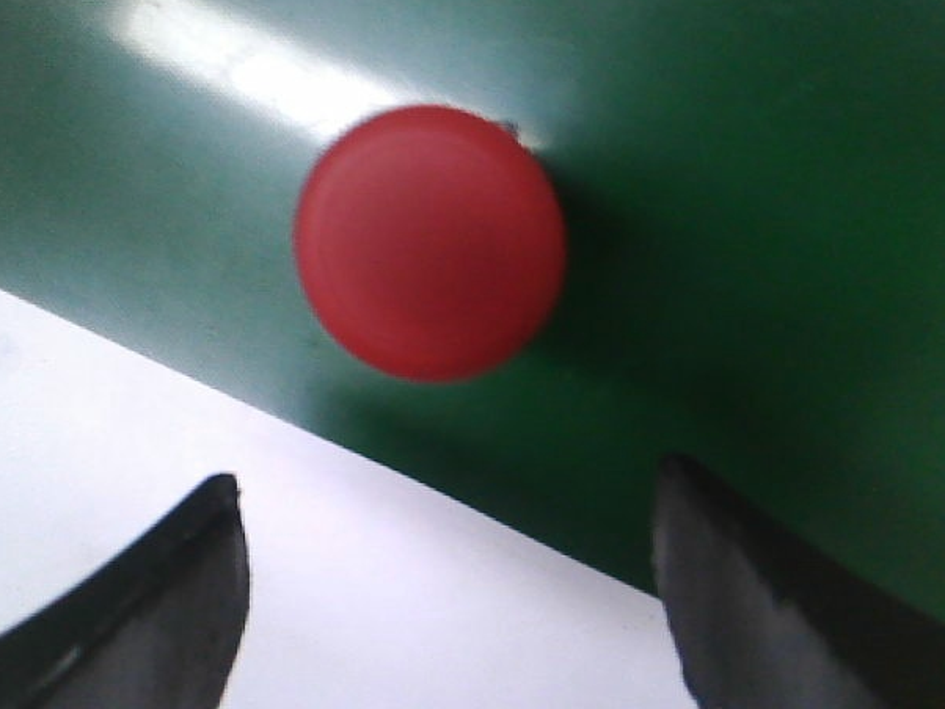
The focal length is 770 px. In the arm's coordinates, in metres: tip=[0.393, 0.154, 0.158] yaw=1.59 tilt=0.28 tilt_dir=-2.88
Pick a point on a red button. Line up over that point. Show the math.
Red button: at (430, 229)
Where the gripper would land: (477, 419)
Gap right in the image ≈ -0.003 m
Gap up in the image ≈ 0.044 m
Image right, in the arm's axes = (cos(yaw), sin(yaw)) = (cos(1.59), sin(1.59)) = (-0.019, 1.000)
Image up, in the arm's axes = (-sin(yaw), cos(yaw)) = (-1.000, -0.019)
Move = gap right × image right + gap up × image up = -0.003 × (-0.019, 1.000) + 0.044 × (-1.000, -0.019) = (-0.044, -0.004) m
New position = tip + move = (0.393, 0.154) + (-0.044, -0.004) = (0.349, 0.150) m
Distance to move = √((-0.044)² + (-0.004)²) = 0.044 m
Lined up already (within 0.02 m)? 0.044 ≥ 0.02, so no
